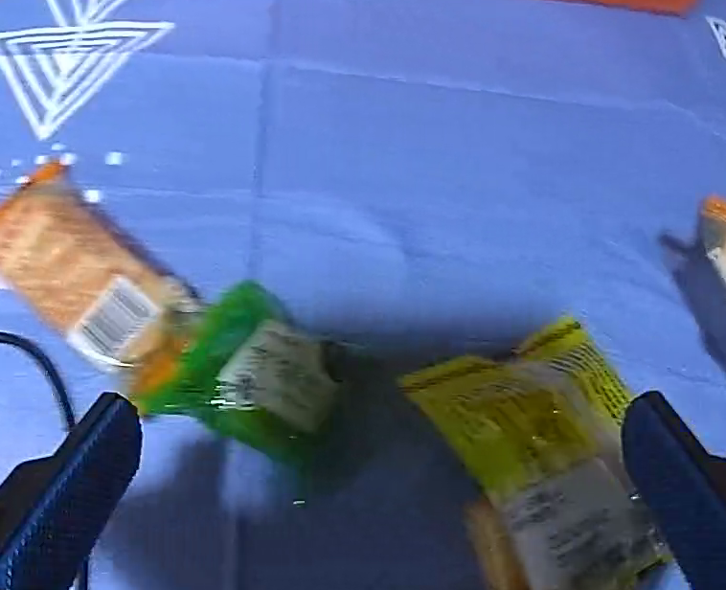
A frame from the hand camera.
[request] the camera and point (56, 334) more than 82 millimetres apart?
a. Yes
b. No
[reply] a.
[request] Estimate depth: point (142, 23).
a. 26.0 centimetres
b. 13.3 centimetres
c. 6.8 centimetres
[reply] a.
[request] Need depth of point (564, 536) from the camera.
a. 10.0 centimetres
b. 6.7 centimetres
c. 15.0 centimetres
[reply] c.
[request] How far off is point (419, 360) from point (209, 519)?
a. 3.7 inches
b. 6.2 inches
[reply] a.
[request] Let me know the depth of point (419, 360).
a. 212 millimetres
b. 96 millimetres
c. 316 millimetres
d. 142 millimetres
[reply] a.
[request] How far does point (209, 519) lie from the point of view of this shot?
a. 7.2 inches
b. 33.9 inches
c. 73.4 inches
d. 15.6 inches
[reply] a.
